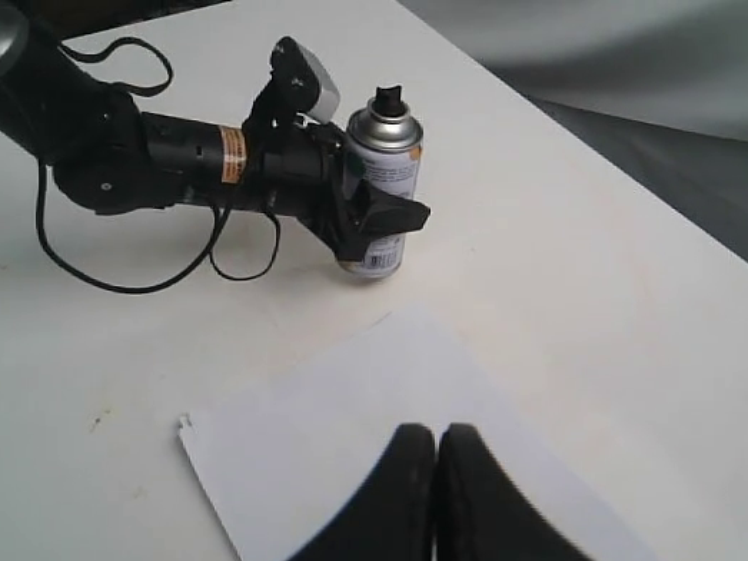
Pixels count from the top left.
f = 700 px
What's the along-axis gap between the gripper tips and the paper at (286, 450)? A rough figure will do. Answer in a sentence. The remaining forward travel before the fingers are even with the paper at (286, 450) is 0.35 metres.
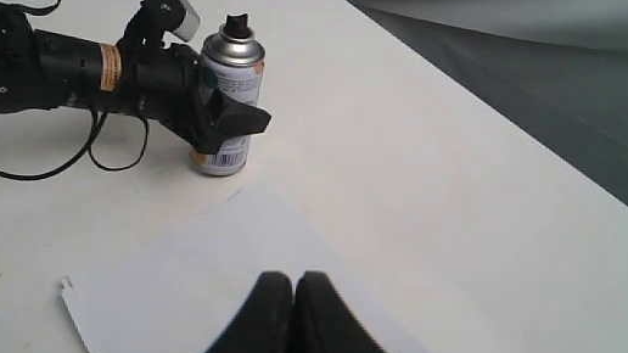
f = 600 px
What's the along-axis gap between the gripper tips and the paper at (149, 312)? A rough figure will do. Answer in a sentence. The remaining forward travel before the fingers are even with the paper at (149, 312) is 0.34 metres.
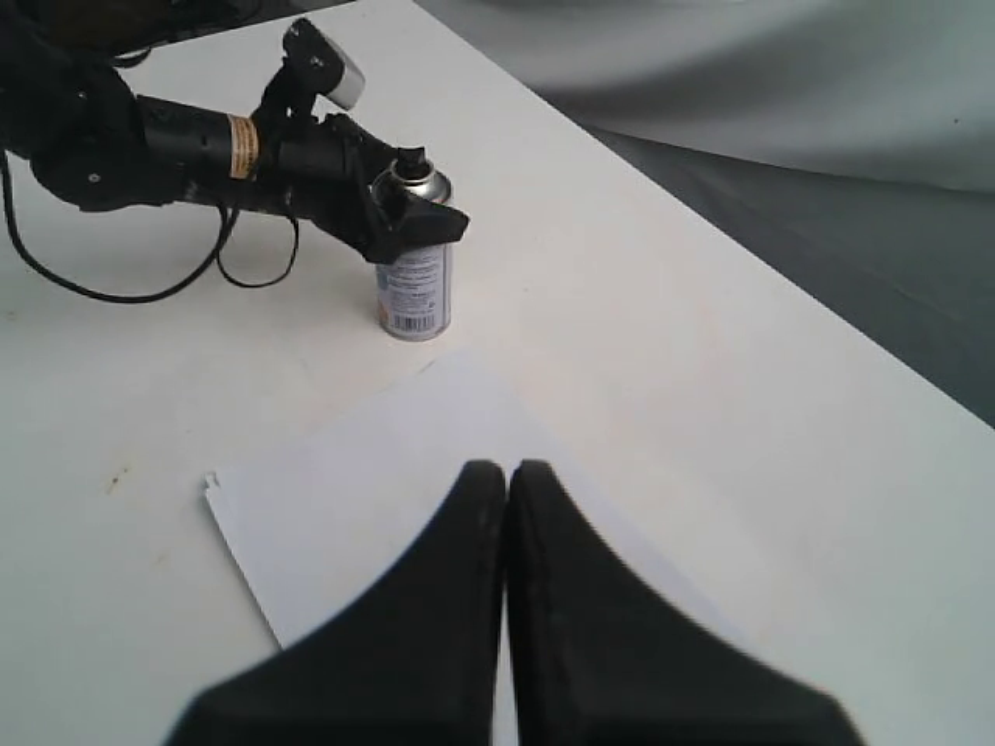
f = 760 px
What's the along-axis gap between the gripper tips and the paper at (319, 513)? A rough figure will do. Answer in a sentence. The remaining forward travel before the fingers are even with the paper at (319, 513) is 0.34 metres.
